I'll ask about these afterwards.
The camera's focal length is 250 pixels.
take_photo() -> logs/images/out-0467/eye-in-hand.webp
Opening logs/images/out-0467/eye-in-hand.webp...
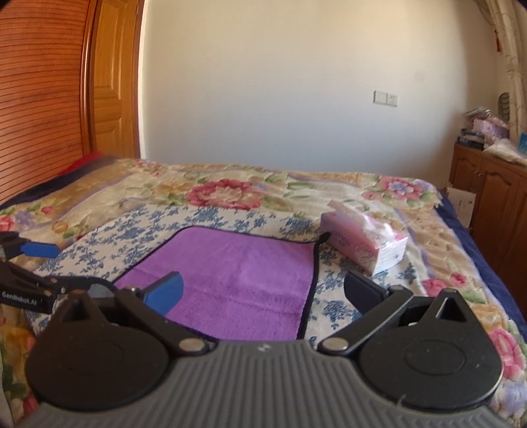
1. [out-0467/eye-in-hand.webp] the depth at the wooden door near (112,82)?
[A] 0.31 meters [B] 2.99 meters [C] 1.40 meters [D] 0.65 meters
C
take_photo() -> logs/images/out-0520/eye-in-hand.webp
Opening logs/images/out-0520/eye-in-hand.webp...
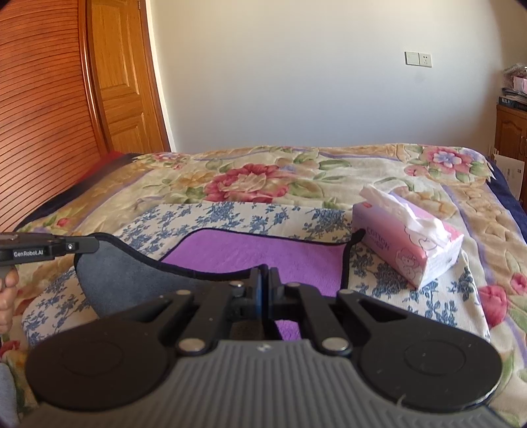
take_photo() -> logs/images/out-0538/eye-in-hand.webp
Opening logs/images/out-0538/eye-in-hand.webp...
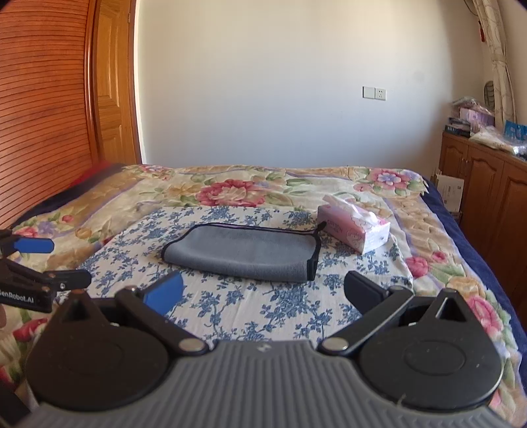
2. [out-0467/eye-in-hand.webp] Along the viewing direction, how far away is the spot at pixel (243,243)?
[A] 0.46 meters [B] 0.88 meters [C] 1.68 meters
A
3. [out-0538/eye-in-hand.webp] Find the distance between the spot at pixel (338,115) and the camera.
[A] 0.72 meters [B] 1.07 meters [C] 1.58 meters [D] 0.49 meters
C
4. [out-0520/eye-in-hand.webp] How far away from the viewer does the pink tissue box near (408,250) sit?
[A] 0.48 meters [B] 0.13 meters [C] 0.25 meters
C
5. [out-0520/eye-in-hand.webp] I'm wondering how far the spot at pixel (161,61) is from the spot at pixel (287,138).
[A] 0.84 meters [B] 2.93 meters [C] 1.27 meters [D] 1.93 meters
C
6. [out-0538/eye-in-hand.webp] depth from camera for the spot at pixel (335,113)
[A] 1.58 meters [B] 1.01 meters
A
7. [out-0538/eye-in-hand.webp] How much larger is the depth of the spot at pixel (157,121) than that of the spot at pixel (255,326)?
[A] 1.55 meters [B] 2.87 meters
A
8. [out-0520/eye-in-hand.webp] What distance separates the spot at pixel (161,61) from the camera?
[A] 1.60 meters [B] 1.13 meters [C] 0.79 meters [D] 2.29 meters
A
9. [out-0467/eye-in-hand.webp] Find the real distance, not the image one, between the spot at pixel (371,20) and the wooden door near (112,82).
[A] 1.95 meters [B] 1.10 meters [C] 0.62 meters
A
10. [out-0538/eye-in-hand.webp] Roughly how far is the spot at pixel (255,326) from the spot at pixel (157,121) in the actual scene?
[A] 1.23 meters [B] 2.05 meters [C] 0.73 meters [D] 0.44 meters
B
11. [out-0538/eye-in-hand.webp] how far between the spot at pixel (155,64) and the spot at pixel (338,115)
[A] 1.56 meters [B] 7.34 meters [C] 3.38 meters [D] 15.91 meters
A
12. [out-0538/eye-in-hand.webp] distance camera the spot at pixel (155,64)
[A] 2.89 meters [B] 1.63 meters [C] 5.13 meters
B
